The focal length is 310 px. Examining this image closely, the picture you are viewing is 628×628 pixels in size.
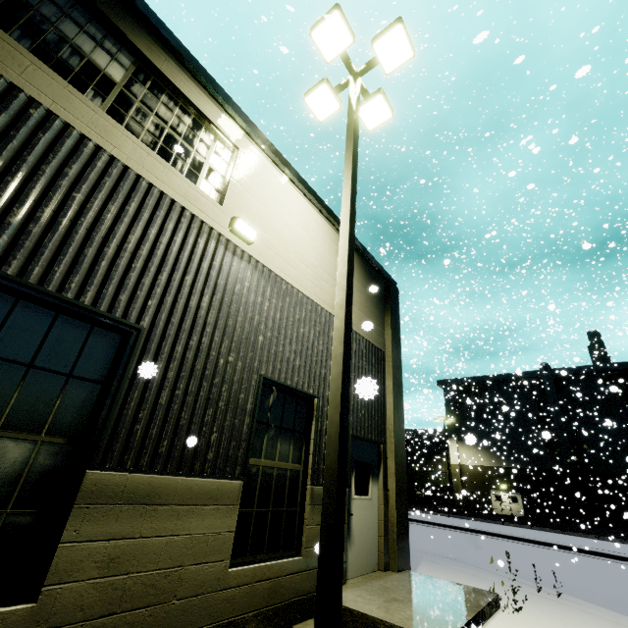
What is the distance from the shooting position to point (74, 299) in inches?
127

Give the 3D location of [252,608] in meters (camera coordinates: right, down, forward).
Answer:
(-0.80, 3.84, 4.09)

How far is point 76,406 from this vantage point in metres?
3.22

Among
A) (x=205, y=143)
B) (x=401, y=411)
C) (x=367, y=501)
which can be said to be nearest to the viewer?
(x=205, y=143)

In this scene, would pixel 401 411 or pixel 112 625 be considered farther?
pixel 401 411

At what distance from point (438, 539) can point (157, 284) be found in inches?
703

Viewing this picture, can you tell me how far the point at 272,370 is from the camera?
5328 mm

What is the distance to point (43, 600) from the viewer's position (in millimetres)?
2635

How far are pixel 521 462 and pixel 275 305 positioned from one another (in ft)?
139

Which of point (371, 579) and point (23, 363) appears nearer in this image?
point (23, 363)

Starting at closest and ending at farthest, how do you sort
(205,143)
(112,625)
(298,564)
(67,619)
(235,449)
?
(67,619) → (112,625) → (235,449) → (298,564) → (205,143)

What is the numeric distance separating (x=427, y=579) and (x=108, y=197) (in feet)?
28.7

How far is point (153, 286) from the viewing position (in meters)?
4.00

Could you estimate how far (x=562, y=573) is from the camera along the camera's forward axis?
34.4ft

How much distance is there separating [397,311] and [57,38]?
9.12 metres

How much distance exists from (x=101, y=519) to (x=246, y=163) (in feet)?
18.9

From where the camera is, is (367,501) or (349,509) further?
(367,501)

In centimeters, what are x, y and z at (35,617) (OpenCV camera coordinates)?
(-228, 249, 258)

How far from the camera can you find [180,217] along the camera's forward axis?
4.54 m

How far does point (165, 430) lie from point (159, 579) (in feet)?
4.91

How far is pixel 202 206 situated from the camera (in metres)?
4.92

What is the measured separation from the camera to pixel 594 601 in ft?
25.7

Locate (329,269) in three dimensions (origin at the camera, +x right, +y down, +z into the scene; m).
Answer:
(0.37, -1.08, 7.58)
